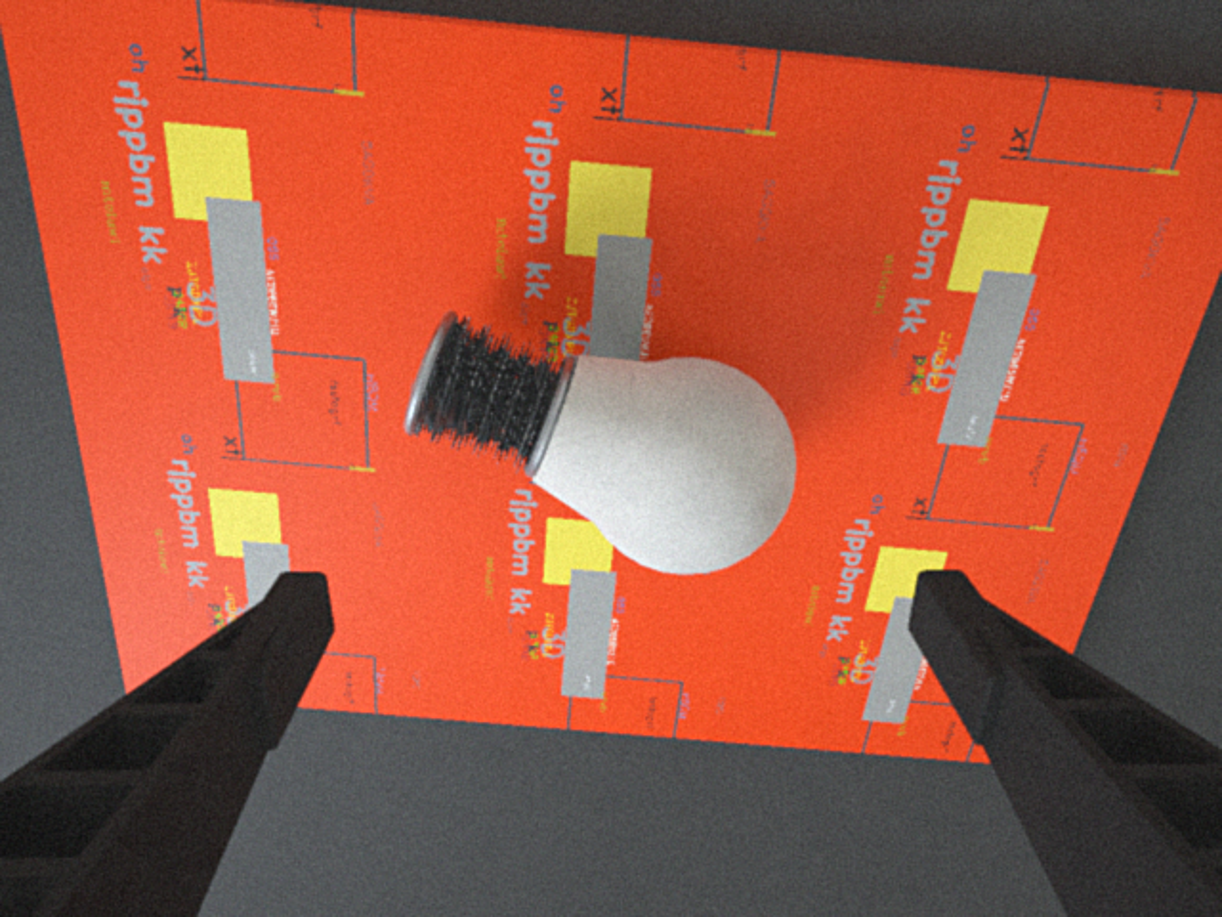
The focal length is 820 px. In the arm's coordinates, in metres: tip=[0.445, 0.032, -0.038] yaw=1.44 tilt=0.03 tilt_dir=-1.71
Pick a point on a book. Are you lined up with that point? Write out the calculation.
Book: pixel (613, 216)
Where the gripper would land: (623, 542)
Offset right in the picture ~ -0.003 m
Offset up in the picture ~ 0.054 m
Picture right, in the arm's axes = (cos(yaw), sin(yaw)) = (cos(1.44), sin(1.44)) = (0.130, 0.991)
Picture up, in the arm's axes = (-sin(yaw), cos(yaw)) = (-0.991, 0.130)
Move = offset right * picture right + offset up * picture up = -0.003 * (0.130, 0.991) + 0.054 * (-0.991, 0.130) = (-0.054, 0.004) m
Target = tip + move = (0.445, 0.032) + (-0.054, 0.004) = (0.391, 0.036) m
Length of the move = sqrt((-0.054)**2 + 0.004**2) = 0.054 m
Lined up (within 0.02 m)? 0.054 >= 0.02, so no
